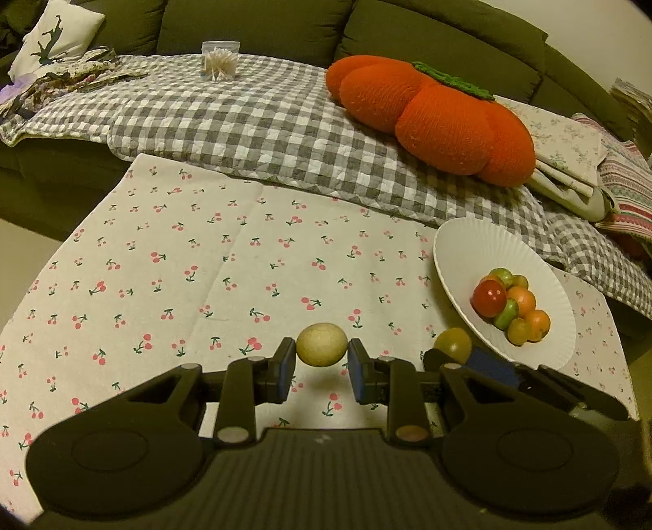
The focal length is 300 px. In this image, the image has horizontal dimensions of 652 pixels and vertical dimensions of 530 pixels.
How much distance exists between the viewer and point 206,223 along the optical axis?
30.2 cm

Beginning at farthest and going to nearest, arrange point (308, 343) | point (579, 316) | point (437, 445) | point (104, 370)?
point (579, 316) → point (104, 370) → point (308, 343) → point (437, 445)

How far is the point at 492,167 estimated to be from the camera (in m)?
0.34

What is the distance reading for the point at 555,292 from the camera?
0.31 m

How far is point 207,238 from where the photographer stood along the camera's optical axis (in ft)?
0.94

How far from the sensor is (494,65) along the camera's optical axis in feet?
1.96

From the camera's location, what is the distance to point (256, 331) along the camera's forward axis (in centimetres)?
23.7

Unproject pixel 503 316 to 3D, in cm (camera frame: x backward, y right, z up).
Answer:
(-26.9, 18.4, -4.3)

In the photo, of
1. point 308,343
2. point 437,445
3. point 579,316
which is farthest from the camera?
point 579,316

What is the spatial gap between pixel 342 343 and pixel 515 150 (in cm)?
37.7

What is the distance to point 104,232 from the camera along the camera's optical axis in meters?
0.26

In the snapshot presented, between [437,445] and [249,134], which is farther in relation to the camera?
[249,134]

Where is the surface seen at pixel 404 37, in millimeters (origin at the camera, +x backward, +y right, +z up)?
(-617, 225, 644)

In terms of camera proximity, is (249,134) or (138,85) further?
(138,85)

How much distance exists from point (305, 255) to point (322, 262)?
0.02 meters

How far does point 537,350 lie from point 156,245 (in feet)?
1.32

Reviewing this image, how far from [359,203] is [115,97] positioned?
45.3 centimetres

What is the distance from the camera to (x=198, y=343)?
0.717ft

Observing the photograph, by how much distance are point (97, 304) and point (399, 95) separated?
39.8 centimetres

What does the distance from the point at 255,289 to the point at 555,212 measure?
2.051ft

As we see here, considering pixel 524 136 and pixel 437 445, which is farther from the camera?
pixel 524 136

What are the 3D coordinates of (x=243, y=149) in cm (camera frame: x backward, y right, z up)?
(-34.5, -9.7, 15.4)

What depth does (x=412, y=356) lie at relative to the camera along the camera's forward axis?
0.25m
